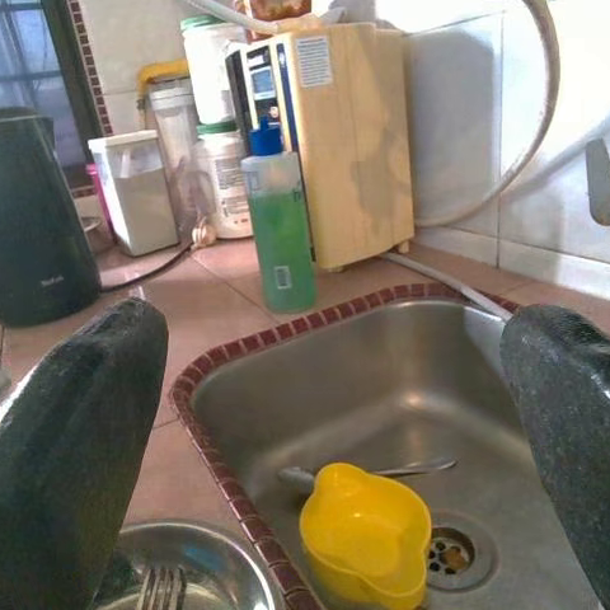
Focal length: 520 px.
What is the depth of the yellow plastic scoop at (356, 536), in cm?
42.1
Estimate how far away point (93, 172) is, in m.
0.899
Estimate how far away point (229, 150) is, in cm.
83.2
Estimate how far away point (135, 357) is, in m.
0.082
